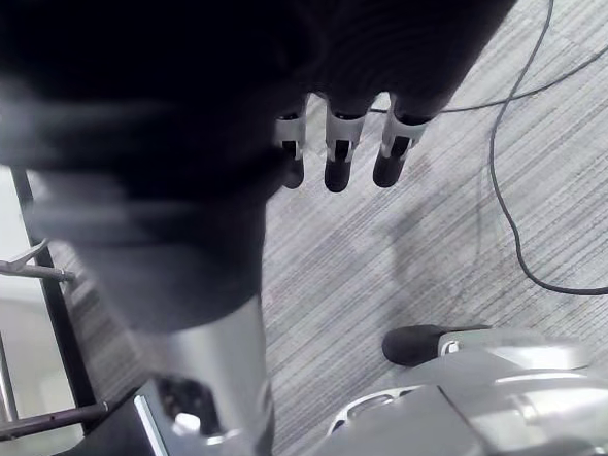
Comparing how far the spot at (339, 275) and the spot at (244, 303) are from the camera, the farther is the spot at (339, 275).
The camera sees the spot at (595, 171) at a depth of 0.539 m.
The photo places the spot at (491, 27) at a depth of 0.067 m.
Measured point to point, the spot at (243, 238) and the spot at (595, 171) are 0.694 m apart.
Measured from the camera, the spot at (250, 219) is 0.064 m away.
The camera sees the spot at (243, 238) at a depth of 0.065 m.
